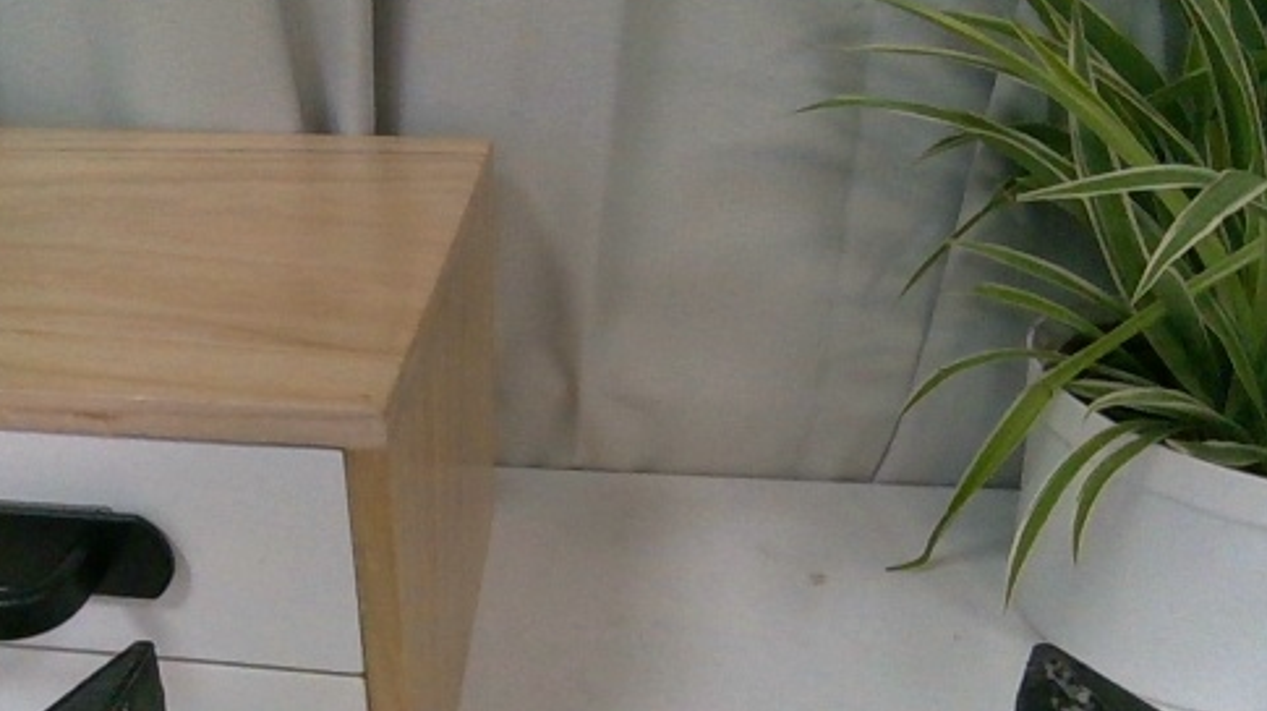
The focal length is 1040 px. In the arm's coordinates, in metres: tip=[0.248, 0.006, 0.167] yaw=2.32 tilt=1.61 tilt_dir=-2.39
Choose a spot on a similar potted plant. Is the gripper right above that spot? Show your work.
Similar potted plant: at (1189, 563)
Going straight down, the gripper lands: below the picture
Offset right in the picture ~ 0.275 m
Offset up in the picture ~ 0.270 m
Picture right, in the arm's axes = (cos(yaw), sin(yaw)) = (cos(2.32), sin(2.32)) = (-0.681, 0.732)
Picture up, in the arm's axes = (-sin(yaw), cos(yaw)) = (-0.732, -0.681)
Move = offset right * picture right + offset up * picture up = 0.275 * (-0.681, 0.732) + 0.270 * (-0.732, -0.681) = (-0.385, 0.017) m
Target = tip + move = (0.248, 0.006) + (-0.385, 0.017) = (-0.137, 0.023) m
Length of the move = sqrt((-0.385)**2 + 0.017**2) = 0.385 m
Lined up (within 0.02 m)? 0.385 >= 0.02, so no
